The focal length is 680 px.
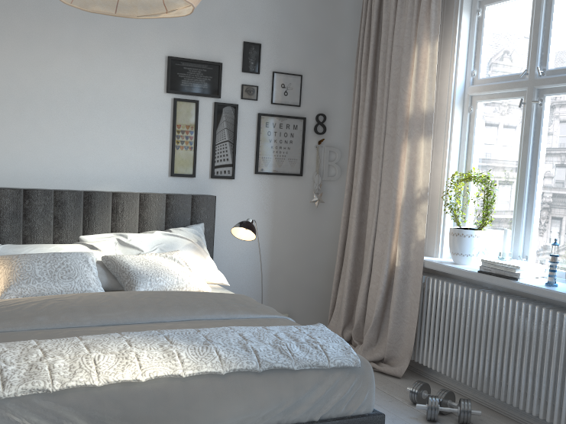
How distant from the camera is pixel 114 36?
4.19 metres

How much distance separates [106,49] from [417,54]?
188 centimetres

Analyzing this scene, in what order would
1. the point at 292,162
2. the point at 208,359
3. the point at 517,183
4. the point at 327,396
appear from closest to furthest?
the point at 208,359, the point at 327,396, the point at 517,183, the point at 292,162

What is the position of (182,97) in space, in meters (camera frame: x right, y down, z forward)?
(-0.65, -0.74, 4.41)

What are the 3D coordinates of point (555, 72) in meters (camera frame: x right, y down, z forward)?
(1.42, -0.73, 3.55)

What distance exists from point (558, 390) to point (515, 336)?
0.35 meters

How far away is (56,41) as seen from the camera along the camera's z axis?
13.3ft

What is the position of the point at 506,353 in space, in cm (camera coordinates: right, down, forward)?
(115, 73, 347)

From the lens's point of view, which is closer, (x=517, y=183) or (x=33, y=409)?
(x=33, y=409)

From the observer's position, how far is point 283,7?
467 cm

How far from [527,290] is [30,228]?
2739 millimetres

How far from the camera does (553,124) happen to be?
358 cm

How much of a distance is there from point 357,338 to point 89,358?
257 cm

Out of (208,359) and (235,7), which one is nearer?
(208,359)

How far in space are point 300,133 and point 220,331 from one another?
2.44m

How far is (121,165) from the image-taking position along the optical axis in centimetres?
428

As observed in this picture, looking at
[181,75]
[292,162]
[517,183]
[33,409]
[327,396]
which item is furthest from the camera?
[292,162]

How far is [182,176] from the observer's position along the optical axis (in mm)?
4437

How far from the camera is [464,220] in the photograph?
4.01 meters

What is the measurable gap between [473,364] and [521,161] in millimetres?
1161

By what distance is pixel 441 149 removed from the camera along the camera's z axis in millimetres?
4175

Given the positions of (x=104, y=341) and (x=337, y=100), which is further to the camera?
(x=337, y=100)

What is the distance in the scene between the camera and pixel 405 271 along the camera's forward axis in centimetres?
411
